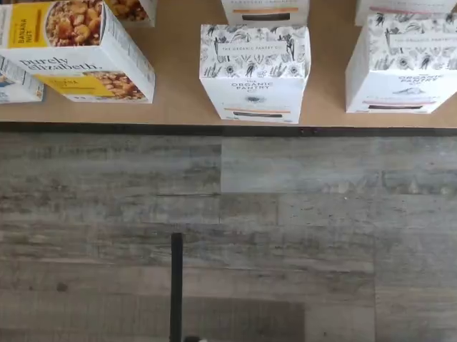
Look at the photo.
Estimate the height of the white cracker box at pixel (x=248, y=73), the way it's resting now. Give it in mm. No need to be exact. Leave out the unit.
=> 193
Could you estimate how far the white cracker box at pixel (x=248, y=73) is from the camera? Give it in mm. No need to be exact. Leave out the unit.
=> 479
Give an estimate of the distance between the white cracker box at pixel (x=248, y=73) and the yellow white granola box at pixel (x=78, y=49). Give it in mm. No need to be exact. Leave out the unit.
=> 195
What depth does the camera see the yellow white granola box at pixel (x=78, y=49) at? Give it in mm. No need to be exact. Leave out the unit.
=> 492
